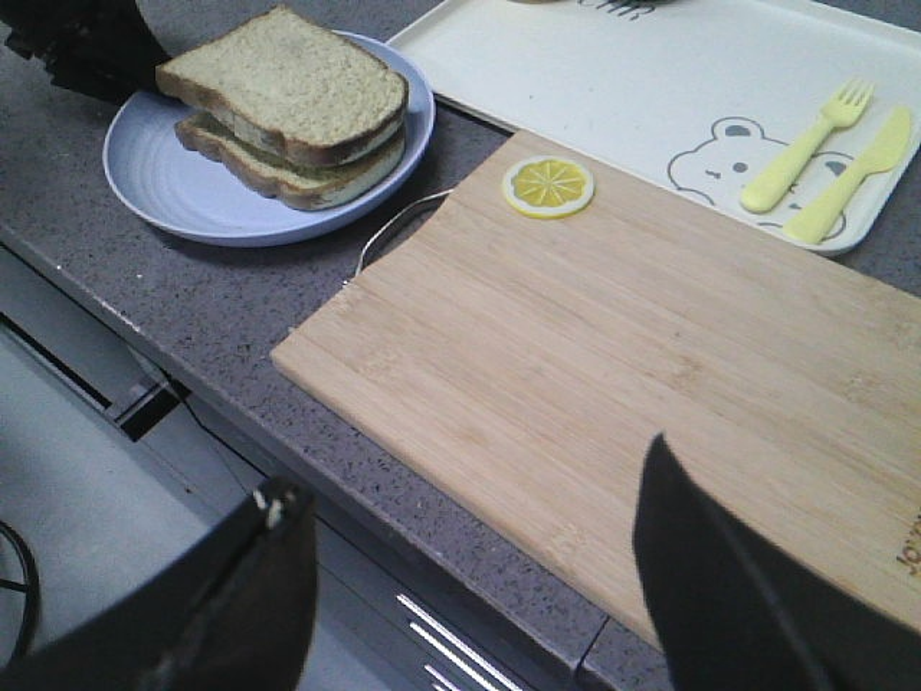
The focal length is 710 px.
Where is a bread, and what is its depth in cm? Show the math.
Position in the image: (292, 87)
Opposite edges: (206, 43), (388, 140)
Size in the image = √((388 - 206)² + (140 - 43)²) = 206 px
Real size ≈ 14.4 cm
Distance = focal length × real size / size in the image = 710 × 14.4 / 206 = 49.6 cm
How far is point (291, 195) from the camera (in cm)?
45.0
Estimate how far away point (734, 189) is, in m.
0.462
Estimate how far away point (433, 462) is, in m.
0.342
